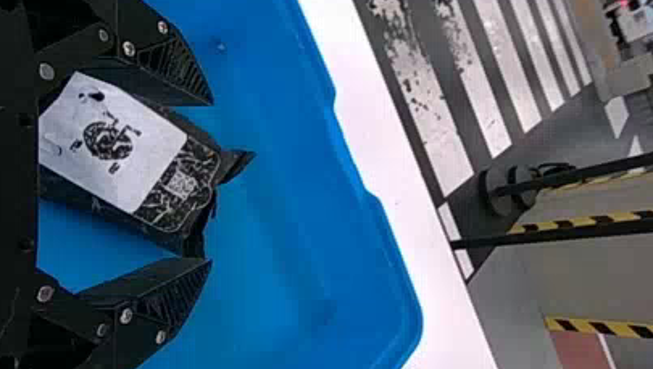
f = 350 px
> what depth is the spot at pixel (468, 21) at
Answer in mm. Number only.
2583
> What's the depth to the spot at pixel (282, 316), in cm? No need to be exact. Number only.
29
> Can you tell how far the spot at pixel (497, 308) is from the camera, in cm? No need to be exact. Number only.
195
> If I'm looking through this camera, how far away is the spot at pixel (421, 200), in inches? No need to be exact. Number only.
17
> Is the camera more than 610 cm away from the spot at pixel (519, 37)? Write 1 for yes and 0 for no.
0
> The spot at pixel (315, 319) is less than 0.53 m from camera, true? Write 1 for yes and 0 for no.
1
